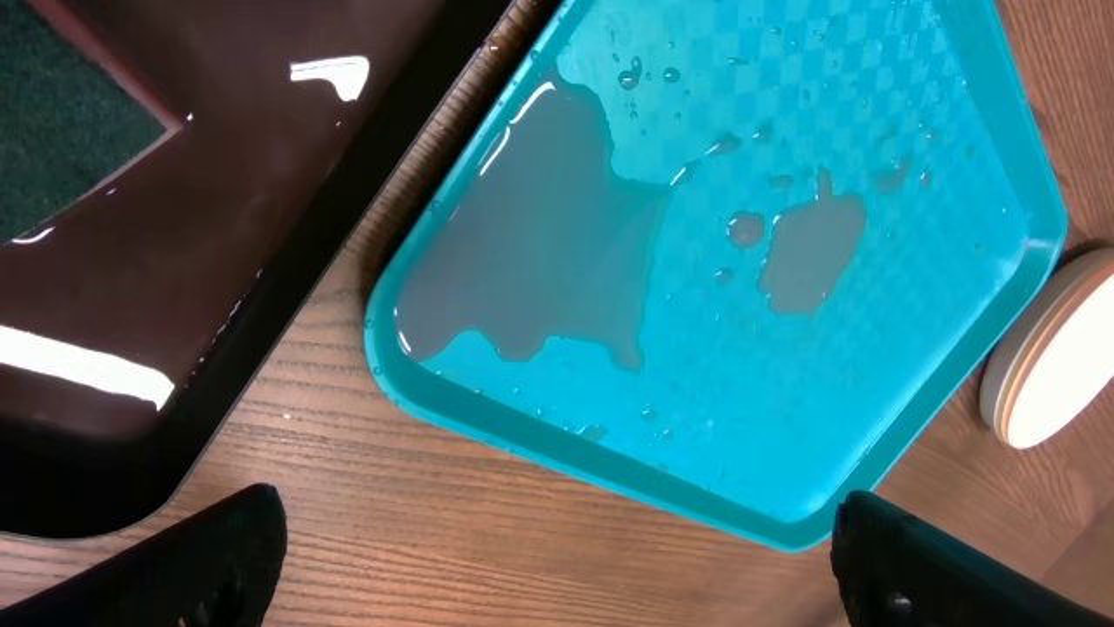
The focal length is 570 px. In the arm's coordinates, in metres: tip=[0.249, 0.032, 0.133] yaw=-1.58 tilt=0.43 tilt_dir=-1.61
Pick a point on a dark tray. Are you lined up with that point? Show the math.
Dark tray: pixel (101, 450)
Going straight down, the gripper lands at: (398, 251)
Gap right in the image ≈ -0.108 m
Gap up in the image ≈ -0.057 m
Image right, in the arm's axes = (cos(yaw), sin(yaw)) = (cos(-1.58), sin(-1.58)) = (-0.009, -1.000)
Image up, in the arm's axes = (-sin(yaw), cos(yaw)) = (1.000, -0.009)
Move = gap right · image right + gap up · image up = -0.108 · (-0.009, -1.000) + (-0.057) · (1.000, -0.009) = (-0.056, 0.109) m
Goal = tip + move = (0.249, 0.032) + (-0.056, 0.109) = (0.193, 0.141) m
Length of the move = √((-0.056)² + 0.109²) = 0.123 m
Lined up (within 0.02 m)? 0.123 ≥ 0.02, so no
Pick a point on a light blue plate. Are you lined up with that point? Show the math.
Light blue plate: pixel (771, 406)
Going straight down, the gripper lands at: (398, 251)
Gap right in the image ≈ 0.216 m
Gap up in the image ≈ -0.136 m
Image right, in the arm's axes = (cos(yaw), sin(yaw)) = (cos(-1.58), sin(-1.58)) = (-0.009, -1.000)
Image up, in the arm's axes = (-sin(yaw), cos(yaw)) = (1.000, -0.009)
Move = gap right · image right + gap up · image up = 0.216 · (-0.009, -1.000) + (-0.136) · (1.000, -0.009) = (-0.138, -0.215) m
Goal = tip + move = (0.249, 0.032) + (-0.138, -0.215) = (0.111, -0.183) m
Length of the move = √((-0.138)² + (-0.215)²) = 0.255 m
Lined up (within 0.02 m)? 0.255 ≥ 0.02, so no
